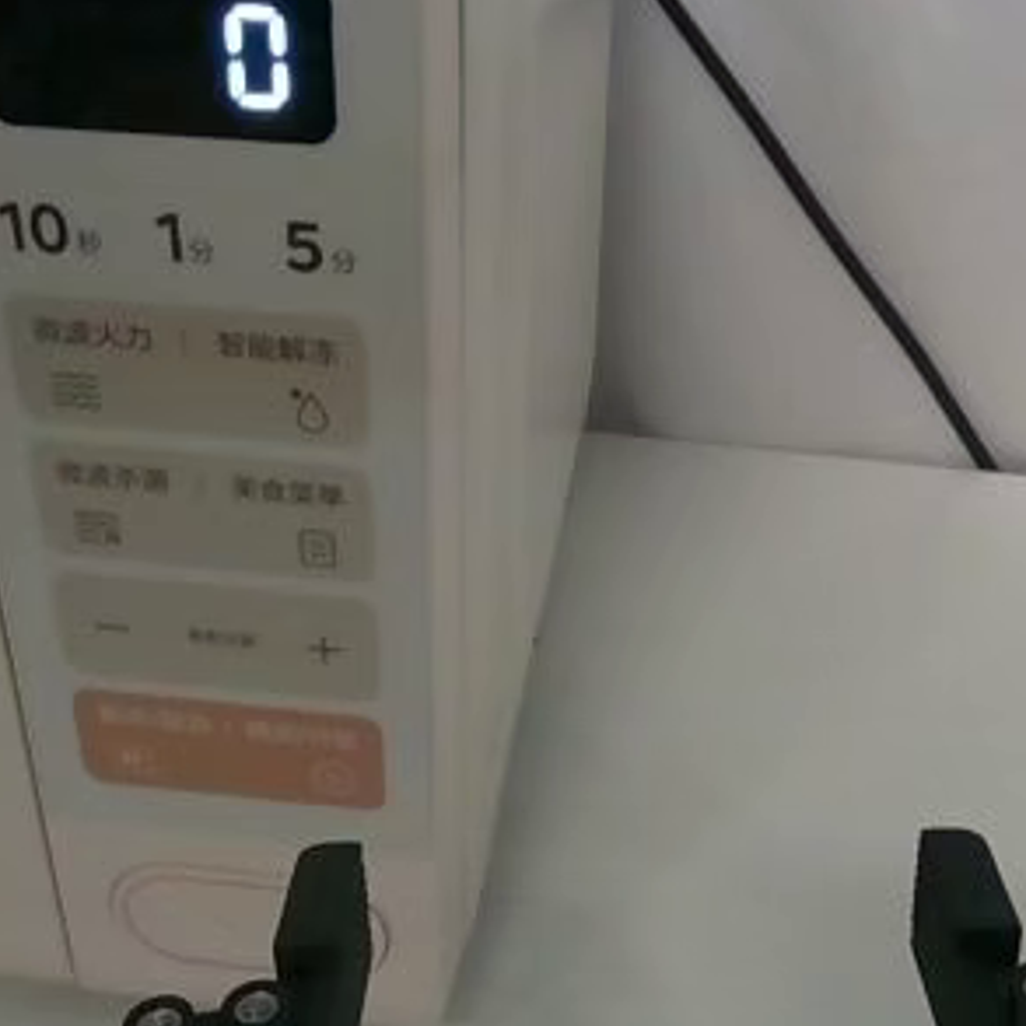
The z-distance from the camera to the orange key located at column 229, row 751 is 26 centimetres.
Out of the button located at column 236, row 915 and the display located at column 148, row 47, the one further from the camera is the button.
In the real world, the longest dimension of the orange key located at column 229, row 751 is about 6 centimetres.
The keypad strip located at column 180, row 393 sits 22 centimetres from the camera.
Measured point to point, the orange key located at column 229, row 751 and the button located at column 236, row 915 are 4 centimetres apart.
